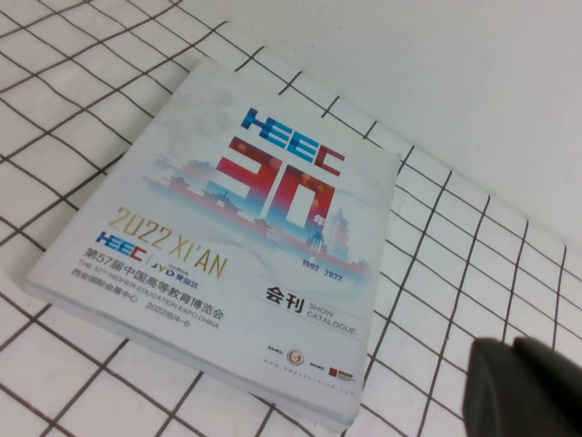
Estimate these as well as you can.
Operator: Judging by the image, how wide do you think the book @ [225, 249] is? Tell me briefly.
Robot: Roughly 0.213 m.
